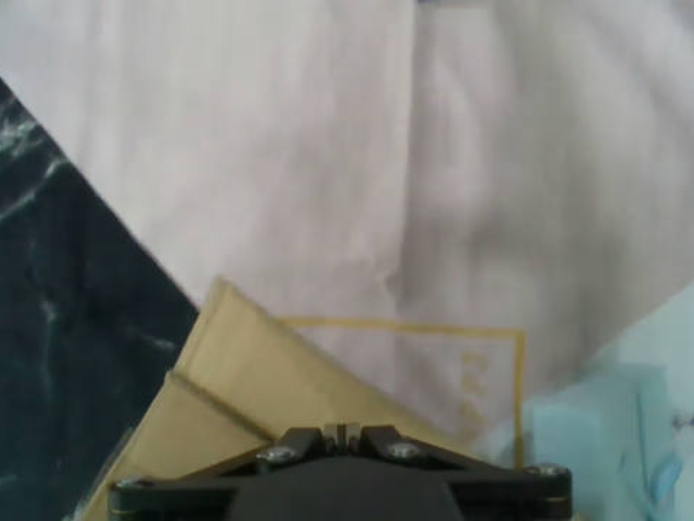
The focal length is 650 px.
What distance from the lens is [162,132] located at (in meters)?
0.450

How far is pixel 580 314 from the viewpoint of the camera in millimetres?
431

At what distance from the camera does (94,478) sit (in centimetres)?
44.4

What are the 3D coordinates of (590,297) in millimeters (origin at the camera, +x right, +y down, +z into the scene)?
(161, 24, 431)

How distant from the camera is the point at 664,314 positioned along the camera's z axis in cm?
42.9

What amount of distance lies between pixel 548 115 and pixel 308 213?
0.571 feet

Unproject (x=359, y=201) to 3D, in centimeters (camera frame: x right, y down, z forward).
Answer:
(0.8, -4.0, 44.1)

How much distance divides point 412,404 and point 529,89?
0.225 m

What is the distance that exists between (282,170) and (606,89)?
22.4cm

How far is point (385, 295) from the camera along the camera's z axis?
17.24 inches

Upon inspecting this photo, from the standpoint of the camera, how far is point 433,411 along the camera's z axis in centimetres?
43.3

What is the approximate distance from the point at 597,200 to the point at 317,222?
0.187 meters

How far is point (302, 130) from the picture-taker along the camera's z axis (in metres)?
0.445

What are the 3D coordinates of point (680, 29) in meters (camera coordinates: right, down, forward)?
(0.222, -0.154, 0.435)

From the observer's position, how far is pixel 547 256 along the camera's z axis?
17.08 inches

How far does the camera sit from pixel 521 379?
43.2 cm

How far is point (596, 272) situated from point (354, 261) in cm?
16.0

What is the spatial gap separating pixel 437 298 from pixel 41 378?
273 millimetres
